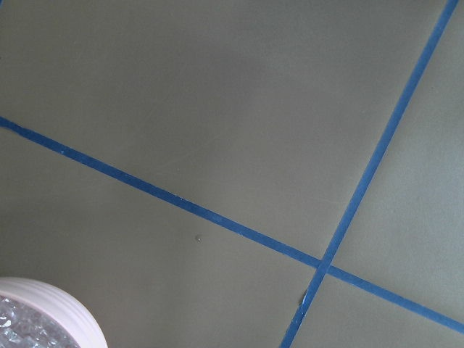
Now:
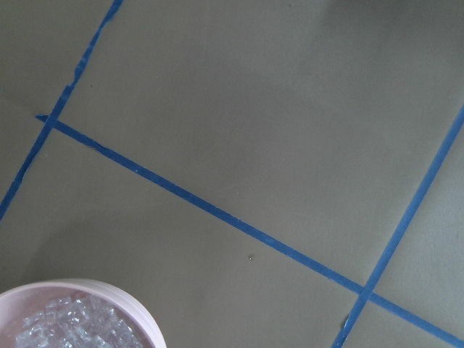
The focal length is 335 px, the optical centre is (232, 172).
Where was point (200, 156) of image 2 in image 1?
[132, 131]
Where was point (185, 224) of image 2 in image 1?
[122, 207]
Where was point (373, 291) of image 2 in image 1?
[331, 263]
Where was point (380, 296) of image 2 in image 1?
[339, 269]
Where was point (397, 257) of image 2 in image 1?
[355, 225]
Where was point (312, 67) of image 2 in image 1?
[251, 21]
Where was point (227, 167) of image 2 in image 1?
[164, 141]
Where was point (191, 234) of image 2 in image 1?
[130, 218]
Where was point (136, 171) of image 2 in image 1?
[62, 152]
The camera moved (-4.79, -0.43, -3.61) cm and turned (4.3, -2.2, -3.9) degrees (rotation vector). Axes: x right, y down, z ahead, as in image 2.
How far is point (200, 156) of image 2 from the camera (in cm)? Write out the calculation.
In image 1: (132, 131)
Lens distortion: small
Corrected for the turn = (132, 131) rotated by (-4.3, 2.2, 3.9) degrees = (149, 150)
Shift in x = 149 - 200 = -51 px
Pixels from centre = 149 - 232 = -83 px
Depth = (focal length * move right - pixels from centre * move ahead) / shift = (335 * (-4.79) - (-83) * (-3.61)) / (-51) = (-1604.65 - 299.63) / (-51) = -1904.28 / (-51) = 37.3 cm
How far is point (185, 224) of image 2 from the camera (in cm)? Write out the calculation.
In image 1: (122, 207)
Lens distortion: small
Corrected for the turn = (122, 207) rotated by (-4.3, 2.2, 3.9) degrees = (132, 225)
Shift in x = 132 - 185 = -53 px
Pixels from centre = 132 - 232 = -100 px
Depth = (focal length * move right - pixels from centre * move ahead) / shift = (335 * (-4.79) - (-100) * (-3.61)) / (-53) = (-1604.65 - 361) / (-53) = -1965.65 / (-53) = 37.1 cm
